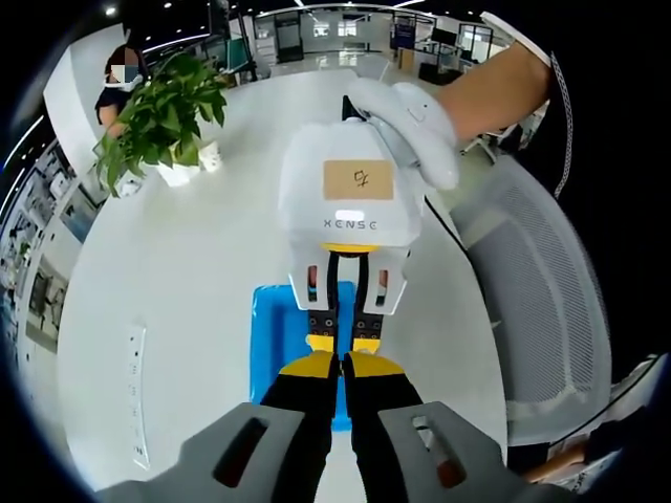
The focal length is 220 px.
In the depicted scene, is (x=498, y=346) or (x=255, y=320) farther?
(x=498, y=346)

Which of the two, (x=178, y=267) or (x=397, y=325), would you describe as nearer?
(x=397, y=325)

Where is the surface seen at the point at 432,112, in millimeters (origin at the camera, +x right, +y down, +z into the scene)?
(36, -54, 67)

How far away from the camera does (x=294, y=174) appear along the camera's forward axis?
3.31 inches

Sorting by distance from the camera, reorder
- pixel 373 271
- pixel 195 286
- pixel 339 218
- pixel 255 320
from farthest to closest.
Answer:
1. pixel 195 286
2. pixel 255 320
3. pixel 373 271
4. pixel 339 218

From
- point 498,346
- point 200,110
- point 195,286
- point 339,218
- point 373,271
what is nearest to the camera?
point 339,218

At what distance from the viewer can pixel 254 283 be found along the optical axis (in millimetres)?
314

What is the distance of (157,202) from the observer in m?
0.441

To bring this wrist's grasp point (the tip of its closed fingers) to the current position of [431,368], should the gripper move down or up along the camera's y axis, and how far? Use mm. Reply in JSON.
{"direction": "down", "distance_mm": 90}

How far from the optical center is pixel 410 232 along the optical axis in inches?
3.26

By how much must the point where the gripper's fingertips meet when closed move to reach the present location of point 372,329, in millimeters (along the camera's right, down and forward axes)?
(21, 0, 44)

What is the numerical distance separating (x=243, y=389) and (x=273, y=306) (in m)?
0.124

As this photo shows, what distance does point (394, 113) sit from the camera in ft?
0.234

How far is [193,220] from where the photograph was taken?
15.44 inches

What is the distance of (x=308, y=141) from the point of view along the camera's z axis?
86 mm

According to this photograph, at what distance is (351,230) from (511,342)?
1.107 ft

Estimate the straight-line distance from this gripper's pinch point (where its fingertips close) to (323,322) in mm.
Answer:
50

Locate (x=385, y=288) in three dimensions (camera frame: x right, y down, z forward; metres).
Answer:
(0.032, 0.026, 0.155)

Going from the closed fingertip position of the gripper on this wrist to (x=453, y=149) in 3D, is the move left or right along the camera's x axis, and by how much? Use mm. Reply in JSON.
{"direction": "right", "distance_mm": 43}

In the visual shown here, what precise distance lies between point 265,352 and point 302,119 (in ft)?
2.184

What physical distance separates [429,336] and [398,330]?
0.043 meters

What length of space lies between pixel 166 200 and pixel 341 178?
0.596m

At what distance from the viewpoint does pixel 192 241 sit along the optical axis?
0.361 metres

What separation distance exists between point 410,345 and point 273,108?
0.897 m

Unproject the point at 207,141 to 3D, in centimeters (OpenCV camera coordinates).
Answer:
(-32.8, -27.3, 42.6)

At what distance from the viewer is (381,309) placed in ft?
0.516

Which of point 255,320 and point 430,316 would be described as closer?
point 255,320
